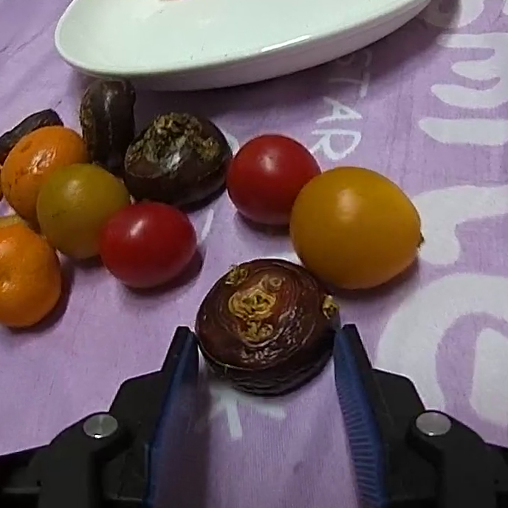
**Question:** If I push the yellow tomato @ (355, 227) from its right side, will it move toward the centre or away from the centre of the photo?
**Answer:** toward the centre

**Question:** Which direction, right or left, would a camera pan that heads away from the yellow tomato @ (355, 227)?
**Answer:** left

